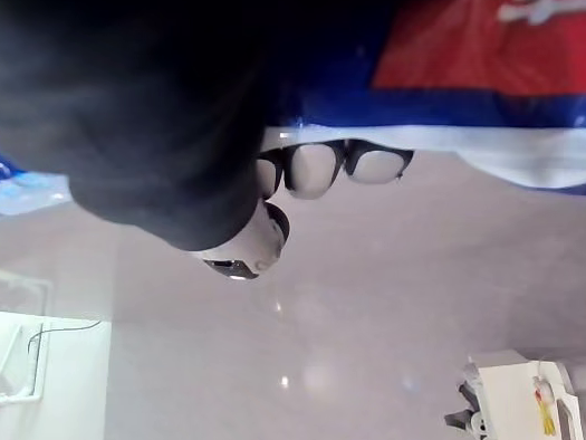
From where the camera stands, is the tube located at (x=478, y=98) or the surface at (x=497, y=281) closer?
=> The tube located at (x=478, y=98), by the look of it.
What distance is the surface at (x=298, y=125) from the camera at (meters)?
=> 0.082m or so.
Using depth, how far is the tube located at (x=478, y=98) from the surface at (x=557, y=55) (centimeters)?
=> approx 1.5cm
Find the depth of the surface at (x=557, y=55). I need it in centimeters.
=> The surface at (x=557, y=55) sits about 6.9cm away.
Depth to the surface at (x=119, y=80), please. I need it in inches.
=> Maybe 1.8in.
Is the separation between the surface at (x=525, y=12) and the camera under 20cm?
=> yes
